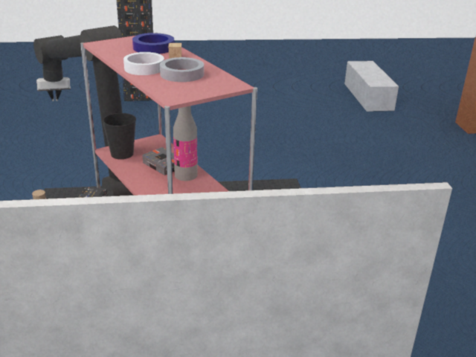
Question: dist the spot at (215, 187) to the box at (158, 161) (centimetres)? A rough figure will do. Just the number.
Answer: 18

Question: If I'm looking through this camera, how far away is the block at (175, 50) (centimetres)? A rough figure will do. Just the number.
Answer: 137

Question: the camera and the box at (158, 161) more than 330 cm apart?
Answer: No.

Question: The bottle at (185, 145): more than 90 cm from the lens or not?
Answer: Yes.

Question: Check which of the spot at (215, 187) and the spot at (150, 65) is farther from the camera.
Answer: spot at (215, 187)

